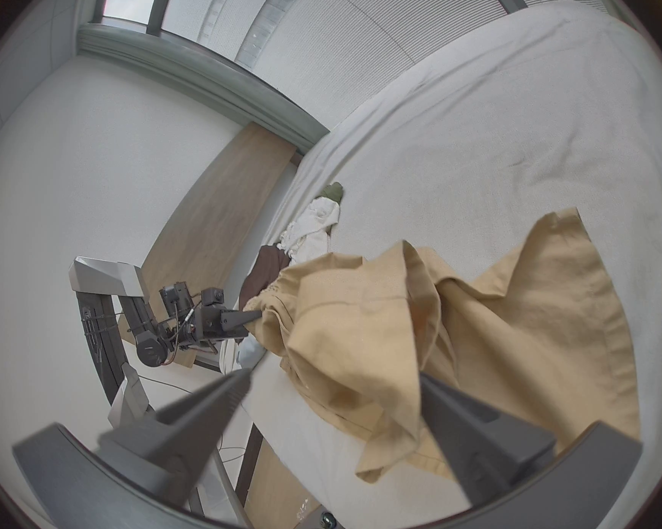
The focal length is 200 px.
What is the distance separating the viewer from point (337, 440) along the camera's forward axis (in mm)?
193

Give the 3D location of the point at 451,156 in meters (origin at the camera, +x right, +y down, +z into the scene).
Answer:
(0.192, -0.174, 0.262)

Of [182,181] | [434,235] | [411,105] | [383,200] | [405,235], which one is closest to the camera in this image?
[434,235]

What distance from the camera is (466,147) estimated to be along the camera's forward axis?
0.243 meters

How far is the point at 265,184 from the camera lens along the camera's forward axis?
1105 millimetres

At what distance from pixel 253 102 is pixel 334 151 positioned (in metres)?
0.751

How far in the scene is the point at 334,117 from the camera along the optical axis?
1117mm

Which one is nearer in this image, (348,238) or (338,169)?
(348,238)

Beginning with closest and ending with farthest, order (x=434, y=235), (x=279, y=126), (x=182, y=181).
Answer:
1. (x=434, y=235)
2. (x=182, y=181)
3. (x=279, y=126)

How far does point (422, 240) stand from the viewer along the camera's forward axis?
24.9 cm

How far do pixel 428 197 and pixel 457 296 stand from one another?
185 millimetres

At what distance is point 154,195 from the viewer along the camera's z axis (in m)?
0.768

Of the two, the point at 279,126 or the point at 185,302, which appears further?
the point at 279,126

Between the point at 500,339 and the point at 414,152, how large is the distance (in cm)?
36.1

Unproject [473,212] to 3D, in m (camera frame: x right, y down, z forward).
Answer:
(0.171, -0.063, 0.201)

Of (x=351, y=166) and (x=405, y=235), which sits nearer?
(x=405, y=235)

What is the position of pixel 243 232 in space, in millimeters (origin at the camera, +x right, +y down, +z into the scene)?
(-459, -171, 976)

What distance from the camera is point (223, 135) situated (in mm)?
1074

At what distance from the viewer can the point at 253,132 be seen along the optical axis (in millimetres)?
1125

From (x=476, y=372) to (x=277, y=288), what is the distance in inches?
11.45

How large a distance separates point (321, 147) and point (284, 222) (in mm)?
562

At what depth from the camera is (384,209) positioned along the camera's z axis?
0.343 metres

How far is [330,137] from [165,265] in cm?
108.4
